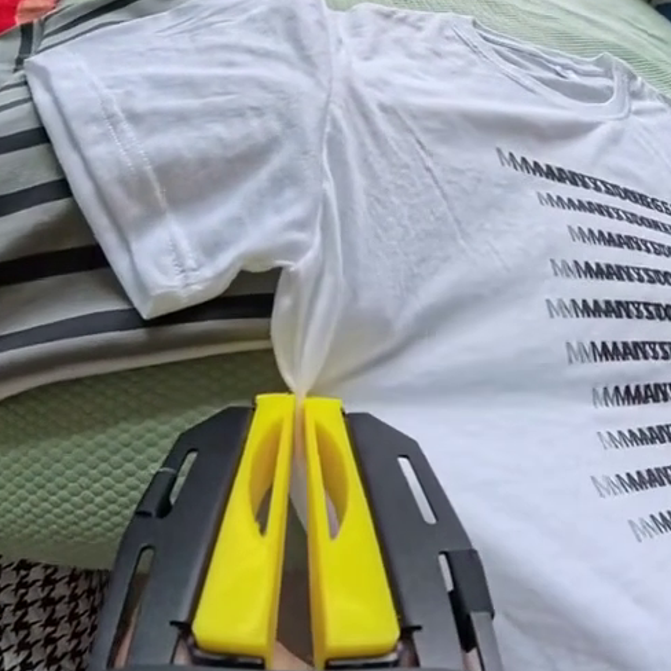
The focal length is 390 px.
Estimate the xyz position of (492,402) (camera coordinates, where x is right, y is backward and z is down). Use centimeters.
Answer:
(9.4, -21.8, 3.6)

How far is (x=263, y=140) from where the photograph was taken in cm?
19.2

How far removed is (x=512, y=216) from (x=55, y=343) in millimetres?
286

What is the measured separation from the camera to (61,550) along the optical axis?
17.9cm

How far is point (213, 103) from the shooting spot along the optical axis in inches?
7.58

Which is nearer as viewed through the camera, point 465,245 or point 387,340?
point 387,340

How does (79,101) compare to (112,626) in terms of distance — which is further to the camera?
(79,101)

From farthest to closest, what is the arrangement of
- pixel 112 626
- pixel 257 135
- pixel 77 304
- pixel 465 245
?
pixel 465 245 → pixel 257 135 → pixel 77 304 → pixel 112 626

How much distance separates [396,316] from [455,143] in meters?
0.16

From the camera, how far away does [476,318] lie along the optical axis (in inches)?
8.79

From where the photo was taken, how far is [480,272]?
0.23 metres

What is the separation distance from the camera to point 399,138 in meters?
0.26

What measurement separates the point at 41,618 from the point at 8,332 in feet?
1.32

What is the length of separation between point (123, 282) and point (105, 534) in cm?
14.4

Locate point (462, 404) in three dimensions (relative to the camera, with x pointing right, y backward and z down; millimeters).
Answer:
(74, -215, 38)

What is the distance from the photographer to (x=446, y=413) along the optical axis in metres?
0.21

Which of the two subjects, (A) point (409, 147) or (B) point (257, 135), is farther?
(A) point (409, 147)

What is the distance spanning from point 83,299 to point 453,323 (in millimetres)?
199

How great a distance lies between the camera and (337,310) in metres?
0.19

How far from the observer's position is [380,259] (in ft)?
0.68

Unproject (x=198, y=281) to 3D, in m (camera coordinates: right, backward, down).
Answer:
(-0.063, -0.176, -0.027)

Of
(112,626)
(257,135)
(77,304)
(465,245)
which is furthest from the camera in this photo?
(465,245)

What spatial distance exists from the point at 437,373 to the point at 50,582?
49.2 centimetres
